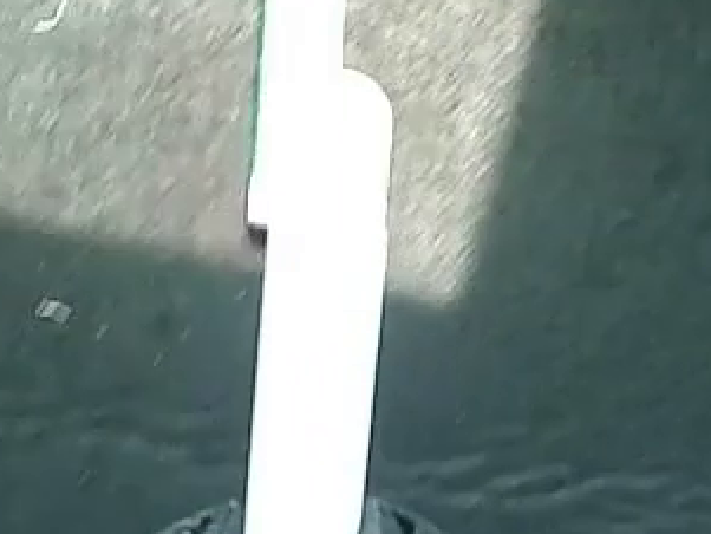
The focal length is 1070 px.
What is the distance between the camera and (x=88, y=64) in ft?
0.932

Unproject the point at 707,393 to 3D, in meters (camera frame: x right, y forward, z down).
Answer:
(0.097, 0.297, 0.035)

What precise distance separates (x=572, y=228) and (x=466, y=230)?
0.097 ft

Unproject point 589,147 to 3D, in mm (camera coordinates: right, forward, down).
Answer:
(64, 300, -32)

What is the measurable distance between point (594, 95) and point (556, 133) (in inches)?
0.59

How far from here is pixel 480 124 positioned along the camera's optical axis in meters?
0.297

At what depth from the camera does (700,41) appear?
307 mm

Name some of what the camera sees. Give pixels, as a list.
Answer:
- white pen (308, 407)

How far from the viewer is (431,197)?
0.961 ft

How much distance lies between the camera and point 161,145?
0.284 meters

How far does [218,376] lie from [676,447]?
0.127m

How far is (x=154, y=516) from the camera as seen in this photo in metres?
0.276

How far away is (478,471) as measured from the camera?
0.288 meters

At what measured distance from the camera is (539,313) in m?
0.294
